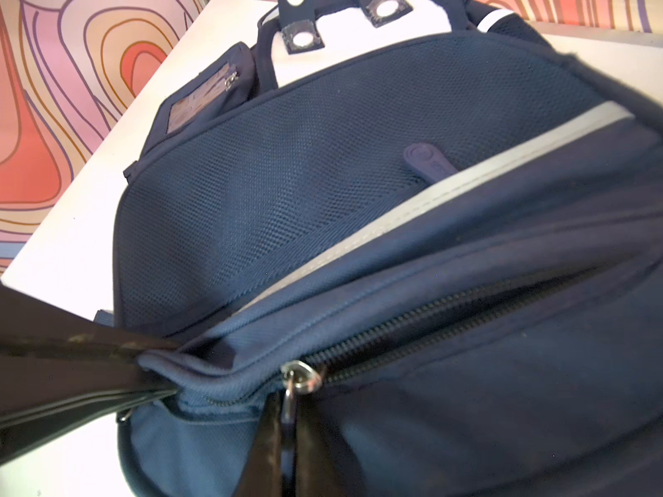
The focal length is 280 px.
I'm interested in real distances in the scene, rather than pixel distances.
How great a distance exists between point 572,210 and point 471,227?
0.093 feet

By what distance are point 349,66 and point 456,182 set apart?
100mm

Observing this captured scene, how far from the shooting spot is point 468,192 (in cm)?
9.5

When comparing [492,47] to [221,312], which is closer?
[221,312]

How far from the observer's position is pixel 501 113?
4.98 inches

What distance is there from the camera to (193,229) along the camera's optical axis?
135 millimetres

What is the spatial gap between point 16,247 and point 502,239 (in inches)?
25.56

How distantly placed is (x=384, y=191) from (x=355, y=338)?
5.8cm

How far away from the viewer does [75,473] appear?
0.24 meters

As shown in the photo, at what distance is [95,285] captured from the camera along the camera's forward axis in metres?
0.31

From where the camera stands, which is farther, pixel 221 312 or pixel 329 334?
pixel 221 312

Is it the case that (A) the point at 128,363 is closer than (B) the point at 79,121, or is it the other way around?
(A) the point at 128,363

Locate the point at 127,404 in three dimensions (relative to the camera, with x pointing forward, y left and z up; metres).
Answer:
(0.095, 0.077, -0.056)

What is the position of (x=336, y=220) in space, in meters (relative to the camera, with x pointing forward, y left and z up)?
(0.116, -0.001, 0.011)

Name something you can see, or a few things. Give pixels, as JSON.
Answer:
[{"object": "zipper teeth", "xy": [438, 336]}]

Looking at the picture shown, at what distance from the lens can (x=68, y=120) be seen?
0.39 metres

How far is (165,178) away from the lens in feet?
0.50

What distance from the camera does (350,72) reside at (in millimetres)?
157
